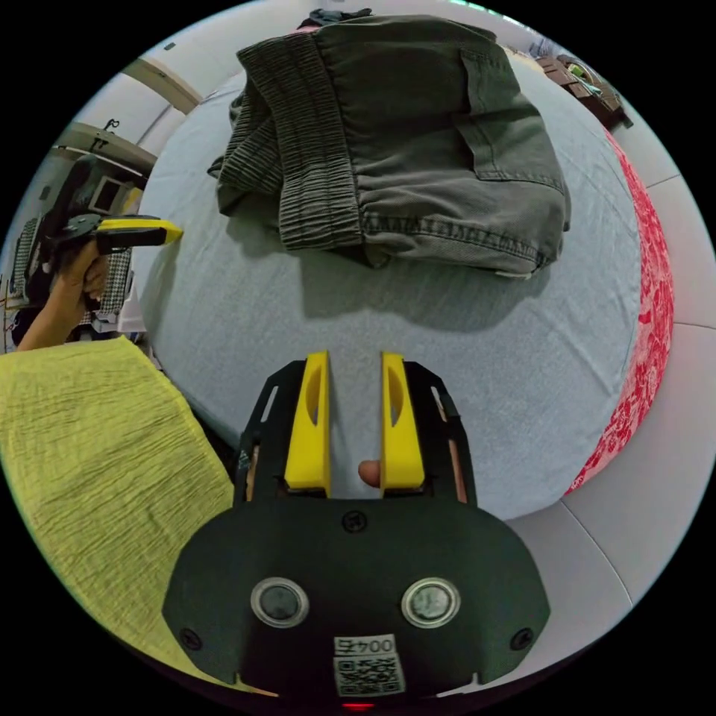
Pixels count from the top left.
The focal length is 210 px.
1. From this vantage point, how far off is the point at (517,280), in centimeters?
Maybe 27.1 cm.
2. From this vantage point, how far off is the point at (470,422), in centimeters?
Maybe 31.7 cm.
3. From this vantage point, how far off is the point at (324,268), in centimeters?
Maybe 30.4 cm.
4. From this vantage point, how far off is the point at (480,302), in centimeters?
Maybe 28.6 cm.
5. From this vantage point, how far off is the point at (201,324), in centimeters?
Maybe 34.8 cm.
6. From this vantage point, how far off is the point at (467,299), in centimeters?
Maybe 28.8 cm.
